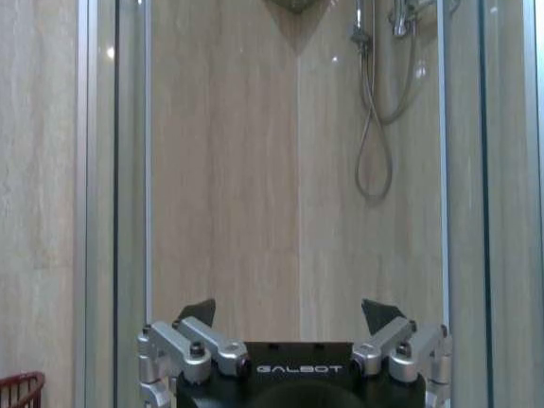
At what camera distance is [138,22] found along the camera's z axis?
561mm

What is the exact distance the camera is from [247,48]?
1234mm

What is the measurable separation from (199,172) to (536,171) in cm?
95.8

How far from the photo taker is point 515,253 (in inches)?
29.80

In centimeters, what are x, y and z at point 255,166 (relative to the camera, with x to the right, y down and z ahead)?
(-6.3, -11.5, 124.4)

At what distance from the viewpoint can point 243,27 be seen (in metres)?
1.224

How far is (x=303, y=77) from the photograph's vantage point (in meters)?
1.357

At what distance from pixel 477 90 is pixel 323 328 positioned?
886mm

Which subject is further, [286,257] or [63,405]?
[286,257]

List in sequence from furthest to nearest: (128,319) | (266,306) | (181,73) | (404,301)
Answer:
(266,306), (181,73), (404,301), (128,319)

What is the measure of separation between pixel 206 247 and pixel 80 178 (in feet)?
1.387

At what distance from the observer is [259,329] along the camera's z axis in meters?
1.221

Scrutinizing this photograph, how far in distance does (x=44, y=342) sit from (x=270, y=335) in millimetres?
746

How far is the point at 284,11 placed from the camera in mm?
1351

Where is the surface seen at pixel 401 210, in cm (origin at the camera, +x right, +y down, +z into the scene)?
(42.0, 1.6, 99.4)

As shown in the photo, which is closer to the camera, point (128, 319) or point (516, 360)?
point (128, 319)

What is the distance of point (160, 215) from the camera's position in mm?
987

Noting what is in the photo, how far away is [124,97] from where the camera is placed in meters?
0.574

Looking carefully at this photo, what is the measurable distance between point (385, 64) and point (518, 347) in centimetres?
72.8

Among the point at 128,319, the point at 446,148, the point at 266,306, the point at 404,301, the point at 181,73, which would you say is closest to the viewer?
the point at 446,148

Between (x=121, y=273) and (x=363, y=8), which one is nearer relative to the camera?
(x=121, y=273)

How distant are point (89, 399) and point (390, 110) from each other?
1.103 meters

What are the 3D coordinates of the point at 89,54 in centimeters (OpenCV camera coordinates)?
(-51.2, -31.4, 86.6)
